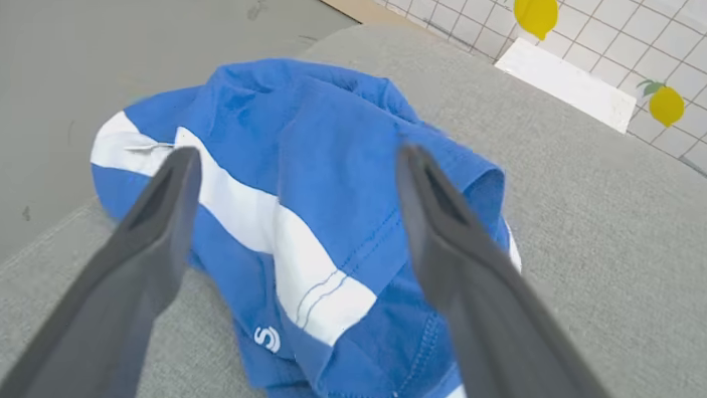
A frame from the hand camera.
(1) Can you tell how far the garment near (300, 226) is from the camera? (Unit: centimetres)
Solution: ~21.2 centimetres
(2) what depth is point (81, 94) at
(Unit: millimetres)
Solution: ~773 millimetres
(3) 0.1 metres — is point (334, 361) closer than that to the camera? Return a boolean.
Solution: False
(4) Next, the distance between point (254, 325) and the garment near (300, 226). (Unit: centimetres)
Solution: ~5.2 centimetres
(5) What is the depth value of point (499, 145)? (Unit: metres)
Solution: ~0.368 metres
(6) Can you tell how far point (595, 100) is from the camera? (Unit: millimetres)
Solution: ~847 millimetres
